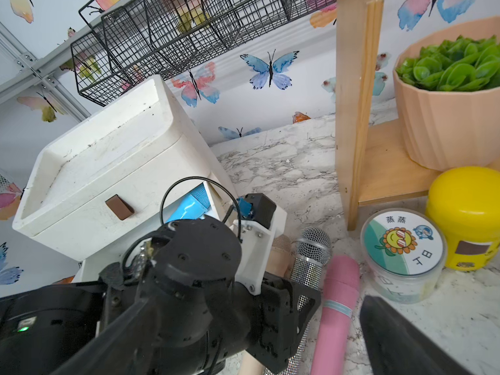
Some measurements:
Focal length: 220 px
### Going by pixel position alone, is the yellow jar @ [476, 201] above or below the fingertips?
Above.

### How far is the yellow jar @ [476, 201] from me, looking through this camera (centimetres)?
22.0 centimetres.

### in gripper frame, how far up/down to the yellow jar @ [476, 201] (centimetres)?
Down by 2.4 centimetres.

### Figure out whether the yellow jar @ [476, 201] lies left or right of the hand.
Right.

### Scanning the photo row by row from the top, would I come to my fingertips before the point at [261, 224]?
No.

